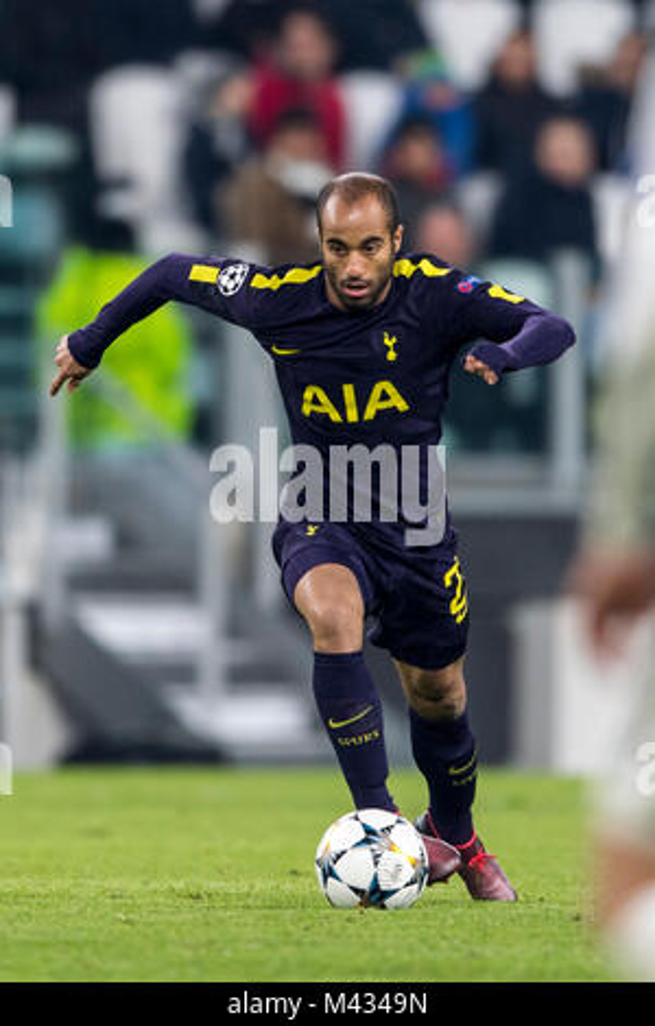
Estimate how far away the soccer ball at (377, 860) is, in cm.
591.0
